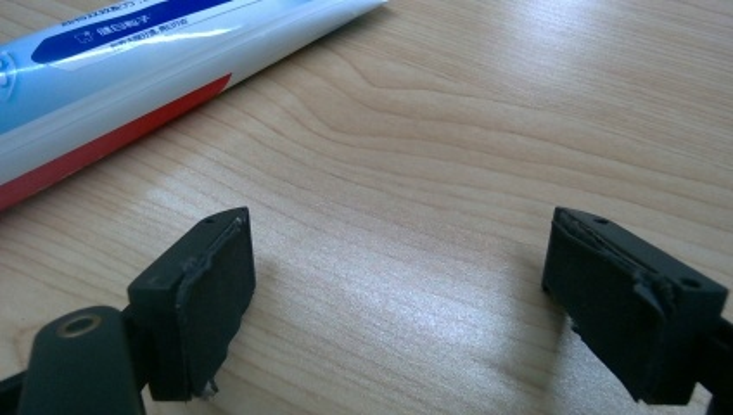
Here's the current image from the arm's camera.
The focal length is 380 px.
Which one is more in the foreground, point column 624, row 325 or point column 38, row 203?
[1] point column 624, row 325
[2] point column 38, row 203
1
the depth at point column 535, row 71?
[1] 14 cm
[2] 29 cm
1
Looking at this photo, is point column 495, row 23 or point column 166, row 229 farther from where the picture was taken?
[1] point column 166, row 229
[2] point column 495, row 23
2
How far is the tube at column 158, row 59 from where the picture was taken?
[1] 11 cm
[2] 24 cm
[3] 5 cm
1
camera to point column 458, row 287 distance pls
[1] 6 cm
[2] 10 cm
2
what is distance of point column 178, row 225 to the camera
[1] 23 cm
[2] 99 cm
[3] 11 cm
[4] 48 cm
3
Estimate the true distance between point column 178, row 225 and the tube at column 158, row 59.
[1] 3 cm
[2] 2 cm
[3] 5 cm
[4] 1 cm
3
